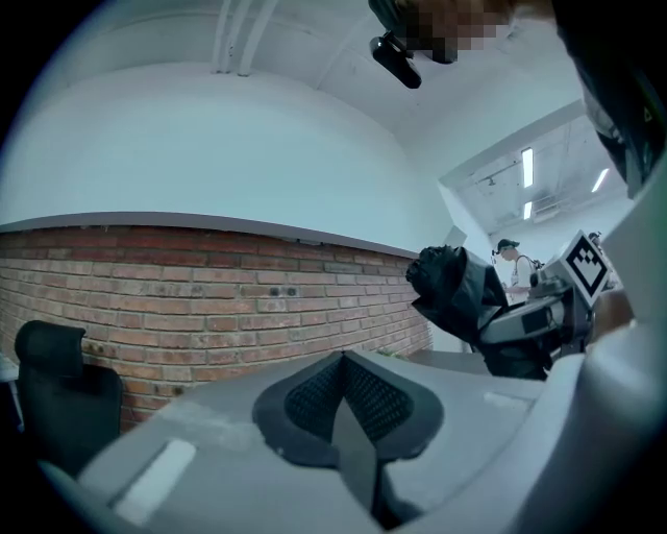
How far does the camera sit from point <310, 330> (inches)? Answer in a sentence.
In this image, the depth of point <310, 330> is roughly 24.4 inches.

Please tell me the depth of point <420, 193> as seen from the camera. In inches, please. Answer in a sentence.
The range from the camera to point <420, 193> is 48.8 inches.

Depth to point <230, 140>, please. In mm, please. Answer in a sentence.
Point <230, 140> is at a depth of 470 millimetres.

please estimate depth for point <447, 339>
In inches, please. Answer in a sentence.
Point <447, 339> sits 38.1 inches from the camera.

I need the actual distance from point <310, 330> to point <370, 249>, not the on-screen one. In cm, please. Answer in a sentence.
Between point <310, 330> and point <370, 249>, the distance is 51.6 centimetres.

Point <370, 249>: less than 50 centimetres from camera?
no

